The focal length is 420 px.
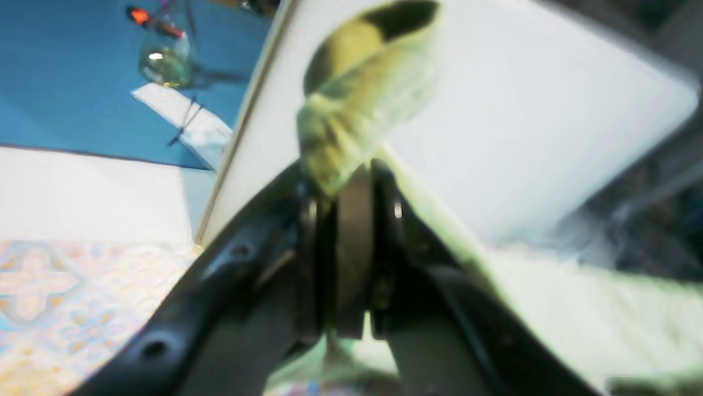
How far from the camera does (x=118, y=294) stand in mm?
511

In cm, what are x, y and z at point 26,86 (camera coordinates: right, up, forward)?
(-52.7, 17.9, 67.9)

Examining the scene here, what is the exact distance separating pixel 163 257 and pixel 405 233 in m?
0.555

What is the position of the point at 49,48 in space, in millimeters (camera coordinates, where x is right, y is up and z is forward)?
(-550, 271, 767)

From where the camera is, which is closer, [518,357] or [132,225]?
[518,357]

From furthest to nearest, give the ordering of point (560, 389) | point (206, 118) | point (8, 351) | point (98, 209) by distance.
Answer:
point (206, 118)
point (98, 209)
point (8, 351)
point (560, 389)

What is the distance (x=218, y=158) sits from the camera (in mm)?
752

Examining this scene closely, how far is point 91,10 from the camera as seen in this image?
0.904 metres

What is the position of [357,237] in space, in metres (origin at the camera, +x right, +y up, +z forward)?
(0.001, -0.009, 0.099)

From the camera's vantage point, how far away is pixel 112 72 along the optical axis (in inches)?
31.26

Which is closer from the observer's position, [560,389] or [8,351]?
[560,389]

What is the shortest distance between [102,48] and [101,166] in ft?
1.080

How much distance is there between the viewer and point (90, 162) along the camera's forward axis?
63.2 cm

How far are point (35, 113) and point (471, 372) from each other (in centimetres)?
79.3

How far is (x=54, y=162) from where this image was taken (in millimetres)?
604

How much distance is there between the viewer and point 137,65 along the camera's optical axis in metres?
0.835

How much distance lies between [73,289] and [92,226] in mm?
99

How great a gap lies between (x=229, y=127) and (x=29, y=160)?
1.091 ft

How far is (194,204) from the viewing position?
65.8 cm

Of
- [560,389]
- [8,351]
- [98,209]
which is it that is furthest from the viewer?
[98,209]

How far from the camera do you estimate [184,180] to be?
68.5cm

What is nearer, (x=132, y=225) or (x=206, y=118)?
(x=132, y=225)

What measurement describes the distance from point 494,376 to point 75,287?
1.855ft
